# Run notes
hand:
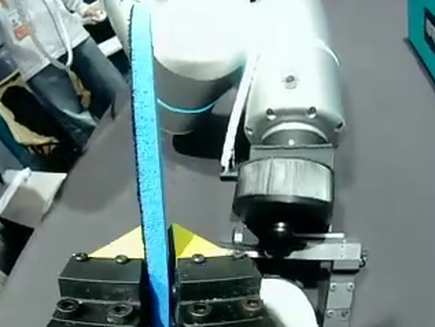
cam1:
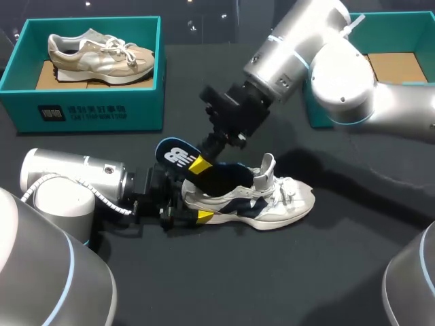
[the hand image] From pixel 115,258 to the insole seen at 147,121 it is 5 centimetres.
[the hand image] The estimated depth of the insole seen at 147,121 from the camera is 9 centimetres.
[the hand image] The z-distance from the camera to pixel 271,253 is 21 centimetres.
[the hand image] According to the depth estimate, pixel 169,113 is 33 centimetres from the camera.
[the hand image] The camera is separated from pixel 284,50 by 25 centimetres.
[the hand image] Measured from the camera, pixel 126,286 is 8 centimetres away.
